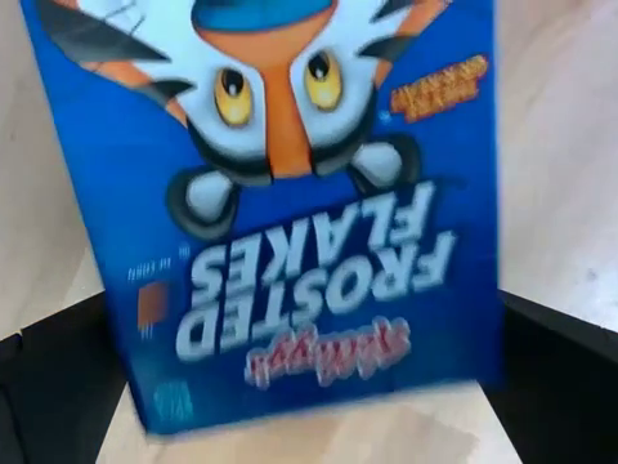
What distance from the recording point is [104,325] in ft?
0.261

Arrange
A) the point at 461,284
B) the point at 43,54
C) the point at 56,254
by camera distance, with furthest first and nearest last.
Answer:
the point at 56,254 → the point at 461,284 → the point at 43,54

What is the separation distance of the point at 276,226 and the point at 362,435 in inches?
3.58

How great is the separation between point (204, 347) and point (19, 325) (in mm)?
72

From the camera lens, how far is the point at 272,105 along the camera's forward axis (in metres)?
0.068

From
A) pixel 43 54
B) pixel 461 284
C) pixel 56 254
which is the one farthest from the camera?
pixel 56 254

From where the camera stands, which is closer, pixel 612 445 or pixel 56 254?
pixel 612 445

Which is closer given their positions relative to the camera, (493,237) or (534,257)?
(493,237)

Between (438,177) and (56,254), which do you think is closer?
(438,177)

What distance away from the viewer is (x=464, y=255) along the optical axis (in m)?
0.080

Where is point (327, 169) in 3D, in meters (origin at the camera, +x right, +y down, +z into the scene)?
(0.003, -0.011, 0.072)

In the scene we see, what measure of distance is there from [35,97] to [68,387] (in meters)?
0.073

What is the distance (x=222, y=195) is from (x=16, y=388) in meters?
0.042

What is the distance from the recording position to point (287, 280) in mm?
77

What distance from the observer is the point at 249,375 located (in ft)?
0.265

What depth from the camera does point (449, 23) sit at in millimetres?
68

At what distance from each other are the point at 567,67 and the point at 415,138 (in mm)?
69

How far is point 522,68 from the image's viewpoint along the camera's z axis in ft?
0.368

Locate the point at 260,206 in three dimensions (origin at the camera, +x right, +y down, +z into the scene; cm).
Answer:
(-0.9, -0.4, 7.2)

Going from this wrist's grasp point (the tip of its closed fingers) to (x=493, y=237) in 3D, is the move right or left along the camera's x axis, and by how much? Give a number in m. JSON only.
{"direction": "right", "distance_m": 0.034}

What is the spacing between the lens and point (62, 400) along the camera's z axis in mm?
68

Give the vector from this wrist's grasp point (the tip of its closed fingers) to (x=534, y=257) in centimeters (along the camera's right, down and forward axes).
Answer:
(6.4, -1.1, 1.6)

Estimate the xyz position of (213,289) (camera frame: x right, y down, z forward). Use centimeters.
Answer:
(-1.8, 1.0, 7.5)

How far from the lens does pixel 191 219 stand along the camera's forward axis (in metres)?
0.071

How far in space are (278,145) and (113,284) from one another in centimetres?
3.8

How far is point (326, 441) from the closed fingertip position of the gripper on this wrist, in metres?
0.053

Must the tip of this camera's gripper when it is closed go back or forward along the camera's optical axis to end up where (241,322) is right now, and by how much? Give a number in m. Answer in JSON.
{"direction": "back", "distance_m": 0.032}
